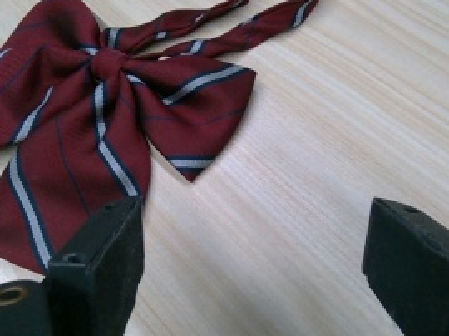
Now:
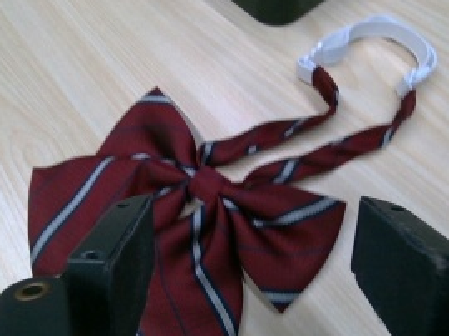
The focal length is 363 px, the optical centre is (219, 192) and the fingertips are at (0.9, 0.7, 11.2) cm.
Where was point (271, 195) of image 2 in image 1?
[176, 65]
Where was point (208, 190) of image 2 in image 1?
[111, 65]
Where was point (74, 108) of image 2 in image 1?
out of view
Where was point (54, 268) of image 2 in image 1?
out of view
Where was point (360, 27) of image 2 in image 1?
out of view
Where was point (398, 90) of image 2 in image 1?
out of view
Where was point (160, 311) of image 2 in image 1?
[57, 184]
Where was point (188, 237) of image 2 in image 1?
[91, 114]
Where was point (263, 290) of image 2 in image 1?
[169, 158]
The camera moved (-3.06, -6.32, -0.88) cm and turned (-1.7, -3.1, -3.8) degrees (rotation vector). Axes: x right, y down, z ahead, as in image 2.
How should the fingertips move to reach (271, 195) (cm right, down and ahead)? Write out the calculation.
Same point in image 1: (176, 65)
Lens distortion: small
Without the rotation = (176, 65) rotated by (1.7, 3.1, 3.8) degrees = (204, 51)
Disparity in y = 51 - 195 = -144 px
Pixels from centre = 51 - 192 = -141 px
Depth = (focal length * move down - pixels from centre * move ahead) / disparity = (363 * (-6.32) - (-141) * (-0.88)) / (-144) = (-2294.16 - 124.08) / (-144) = -2418.24 / (-144) = 16.8 cm
Right of the camera = (x - centre x) * depth / focal length = (271 - 219) * 16.8 / 363 = 2.4 cm
Down from the camera = (y - centre y) * depth / focal length = (195 - 192) * 16.8 / 363 = 0.1 cm
From the fingertips = (right, down, depth) - fingertips = (2.4, 0.1, 16.8) - (0.9, 0.7, 11.2) = (1.5, -0.6, 5.6) cm
Would the fingertips close on that exact spot? no
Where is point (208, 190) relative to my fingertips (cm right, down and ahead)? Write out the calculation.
Same point in image 1: (111, 65)
Lens distortion: small
Without the rotation = (111, 65) rotated by (1.7, 3.1, 3.8) degrees = (140, 48)
Disparity in y = 48 - 190 = -142 px
Pixels from centre = 48 - 192 = -144 px
Depth = (focal length * move down - pixels from centre * move ahead) / disparity = (363 * (-6.32) - (-144) * (-0.88)) / (-142) = (-2294.16 - 126.72) / (-142) = -2420.88 / (-142) = 17.0 cm
Right of the camera = (x - centre x) * depth / focal length = (208 - 219) * 17.0 / 363 = -0.5 cm
Down from the camera = (y - centre y) * depth / focal length = (190 - 192) * 17.0 / 363 = -0.1 cm
From the fingertips = (right, down, depth) - fingertips = (-0.5, -0.1, 17.0) - (0.9, 0.7, 11.2) = (-1.4, -0.8, 5.8) cm
Would the fingertips close on that exact spot? no
